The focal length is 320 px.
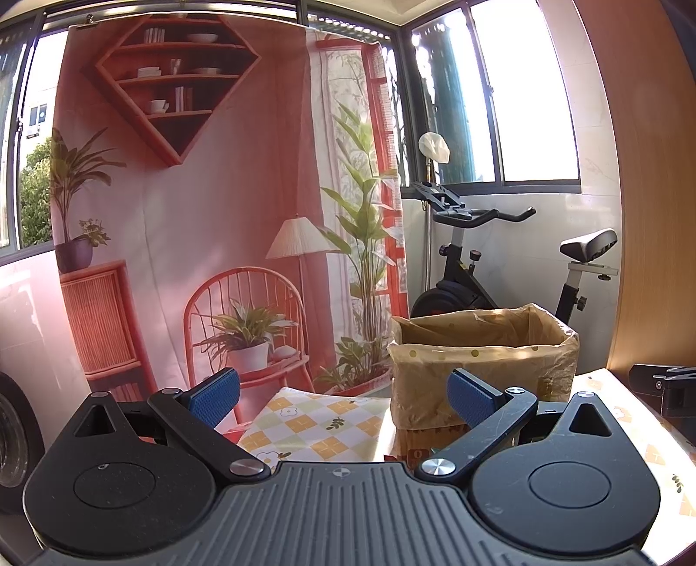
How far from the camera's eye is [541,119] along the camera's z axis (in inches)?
47.63

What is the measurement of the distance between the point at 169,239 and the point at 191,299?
181 mm

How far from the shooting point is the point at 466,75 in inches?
59.49

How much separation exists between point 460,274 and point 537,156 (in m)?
0.756

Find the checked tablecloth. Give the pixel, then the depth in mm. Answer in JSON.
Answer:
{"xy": [318, 420], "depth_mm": 673}

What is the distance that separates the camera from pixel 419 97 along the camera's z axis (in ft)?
5.777

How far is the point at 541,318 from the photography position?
0.524 metres

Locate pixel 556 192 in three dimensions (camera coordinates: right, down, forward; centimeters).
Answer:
(98.1, -46.8, 119.4)

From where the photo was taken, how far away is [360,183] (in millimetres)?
1145

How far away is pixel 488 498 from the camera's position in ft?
0.157

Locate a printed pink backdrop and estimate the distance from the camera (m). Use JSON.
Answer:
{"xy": [196, 218], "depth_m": 0.830}

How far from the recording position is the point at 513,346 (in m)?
0.581

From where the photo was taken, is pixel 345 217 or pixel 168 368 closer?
pixel 168 368

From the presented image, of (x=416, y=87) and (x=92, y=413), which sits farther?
(x=416, y=87)

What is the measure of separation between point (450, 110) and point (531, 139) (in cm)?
60.0

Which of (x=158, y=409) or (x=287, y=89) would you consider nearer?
(x=158, y=409)

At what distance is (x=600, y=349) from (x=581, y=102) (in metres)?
1.079

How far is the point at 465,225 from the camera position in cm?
110.6

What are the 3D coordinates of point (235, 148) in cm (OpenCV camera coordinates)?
(-31.2, -43.1, 85.7)
